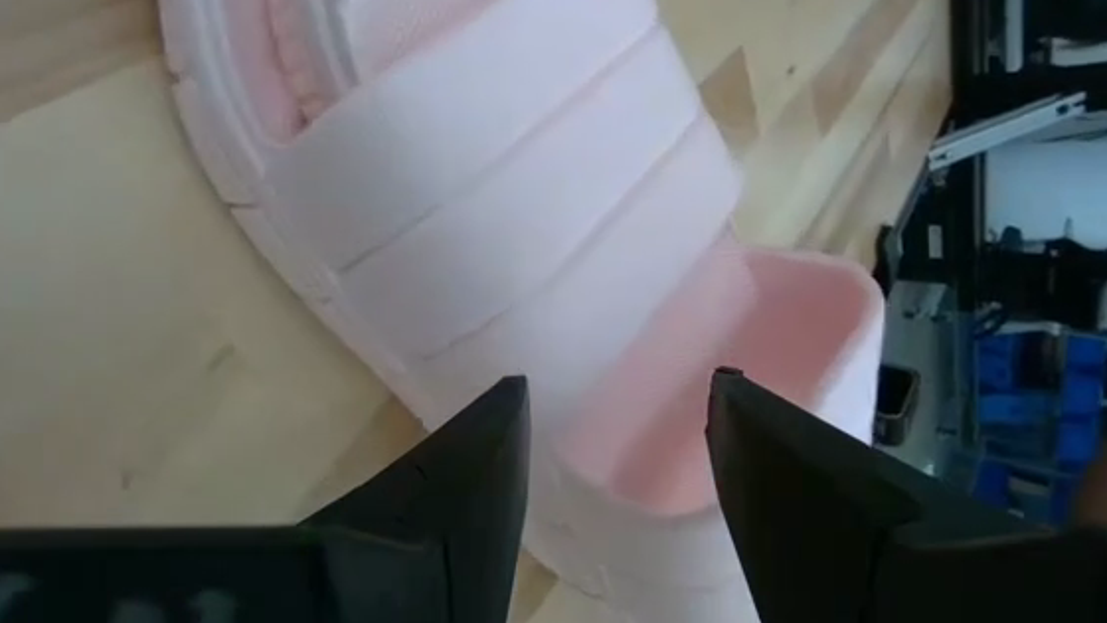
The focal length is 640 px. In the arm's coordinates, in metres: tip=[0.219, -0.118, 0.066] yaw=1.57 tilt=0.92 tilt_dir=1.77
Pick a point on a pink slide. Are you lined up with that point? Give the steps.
Pink slide: at (509, 184)
Spot straight below the gripper: (474, 365)
Gap right in the image: about 0.002 m
Gap up in the image: about 0.037 m
Image right, in the arm's axes = (cos(yaw), sin(yaw)) = (cos(1.57), sin(1.57)) = (0.001, 1.000)
Image up, in the arm's axes = (-sin(yaw), cos(yaw)) = (-1.000, 0.001)
Move = gap right * image right + gap up * image up = 0.002 * (0.001, 1.000) + 0.037 * (-1.000, 0.001) = (-0.037, 0.002) m
New position = tip + move = (0.219, -0.118) + (-0.037, 0.002) = (0.182, -0.116) m
Distance to move = sqrt((-0.037)^2 + 0.002^2) = 0.037 m
Lined up (within 0.02 m)? 0.037 >= 0.02, so no
